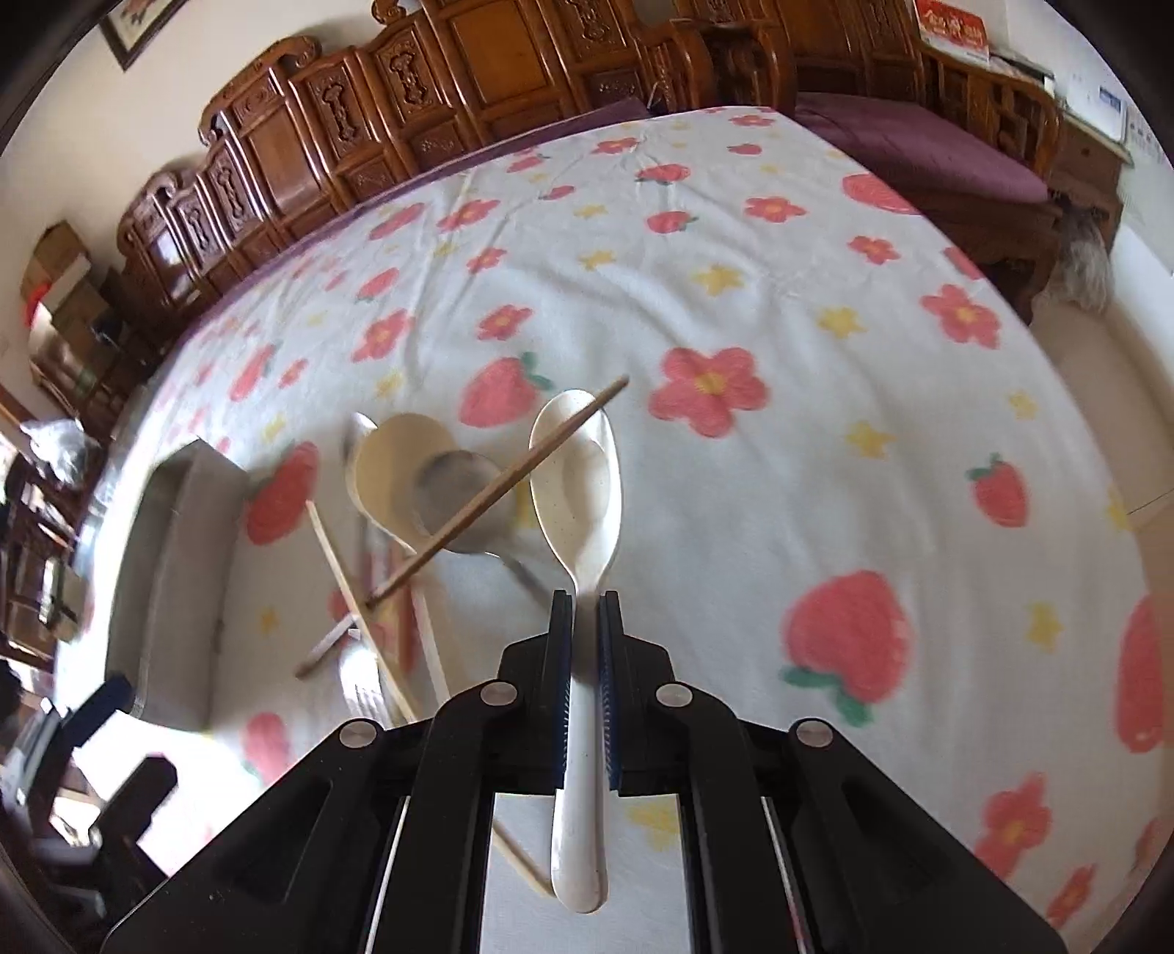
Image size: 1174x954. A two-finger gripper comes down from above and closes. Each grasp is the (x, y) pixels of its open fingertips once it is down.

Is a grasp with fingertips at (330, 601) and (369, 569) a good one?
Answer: Yes

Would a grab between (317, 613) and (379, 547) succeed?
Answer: Yes

